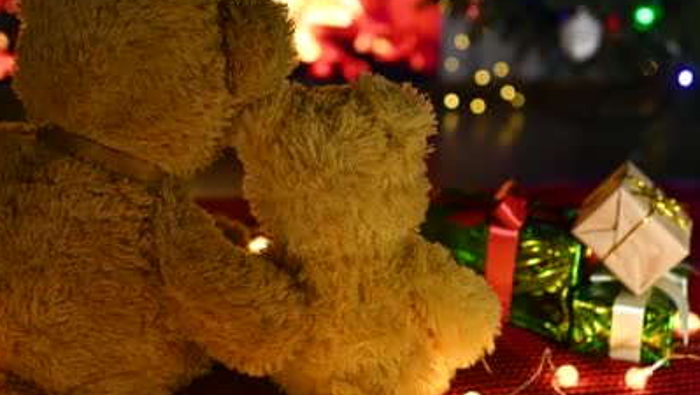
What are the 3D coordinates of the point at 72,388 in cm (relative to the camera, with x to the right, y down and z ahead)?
(-24, 17, 88)

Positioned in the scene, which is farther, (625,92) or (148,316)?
(625,92)

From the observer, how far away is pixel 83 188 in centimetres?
86

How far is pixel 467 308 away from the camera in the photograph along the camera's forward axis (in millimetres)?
924

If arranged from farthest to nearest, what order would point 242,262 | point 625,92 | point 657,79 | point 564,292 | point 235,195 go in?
point 625,92
point 657,79
point 235,195
point 564,292
point 242,262

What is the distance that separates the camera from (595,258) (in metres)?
1.11

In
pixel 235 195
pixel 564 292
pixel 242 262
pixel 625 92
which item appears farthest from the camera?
pixel 625 92

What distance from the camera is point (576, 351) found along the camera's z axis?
1105 millimetres

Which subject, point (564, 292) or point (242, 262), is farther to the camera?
point (564, 292)

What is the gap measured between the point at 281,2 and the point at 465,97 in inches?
69.9

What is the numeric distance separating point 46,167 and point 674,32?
4.31ft

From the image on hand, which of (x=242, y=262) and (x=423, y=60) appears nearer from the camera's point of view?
(x=242, y=262)

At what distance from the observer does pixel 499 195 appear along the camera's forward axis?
1156 mm

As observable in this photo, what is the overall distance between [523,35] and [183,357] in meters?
1.44

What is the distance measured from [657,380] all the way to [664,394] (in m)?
0.03

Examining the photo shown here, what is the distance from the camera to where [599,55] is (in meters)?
2.01

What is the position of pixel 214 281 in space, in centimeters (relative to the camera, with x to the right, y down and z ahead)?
(-11, 7, 83)

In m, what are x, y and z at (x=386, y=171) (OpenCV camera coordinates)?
(0.03, -0.02, 0.85)

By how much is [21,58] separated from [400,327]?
1.33 ft

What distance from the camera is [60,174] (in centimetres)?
86

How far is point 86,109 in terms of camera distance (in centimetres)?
84

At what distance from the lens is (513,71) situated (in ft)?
8.85

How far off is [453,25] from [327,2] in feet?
1.32
